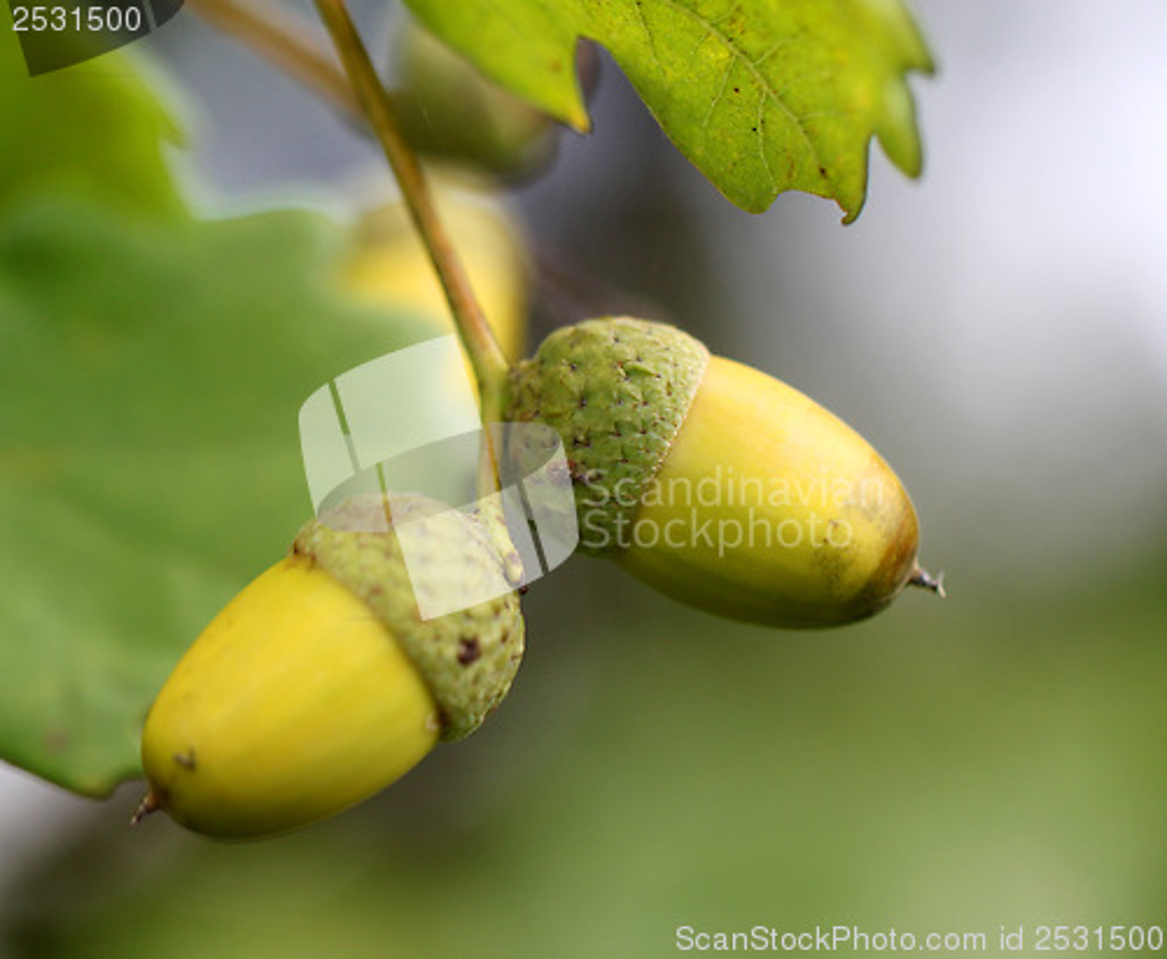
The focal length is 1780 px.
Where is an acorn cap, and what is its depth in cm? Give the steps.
Location: (390, 598)
Opposite edges: (348, 500), (505, 694)
Span in pixels = √((505 − 348)² + (694 − 500)²) = 250 px
Actual span ≈ 1.6 cm
Depth = focal length × actual span ÷ span in pixels = 1780 × 1.6 ÷ 250 = 11.4 cm
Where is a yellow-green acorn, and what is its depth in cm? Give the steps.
Location: (717, 477)
Opposite edges: (526, 360), (937, 589)
Span in pixels = √((937 − 526)² + (589 − 360)²) = 470 px
Actual span ≈ 3.2 cm
Depth = focal length × actual span ÷ span in pixels = 1780 × 3.2 ÷ 470 = 12.1 cm
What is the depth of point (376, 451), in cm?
12.8
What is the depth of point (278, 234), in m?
0.145
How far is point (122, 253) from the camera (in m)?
0.138
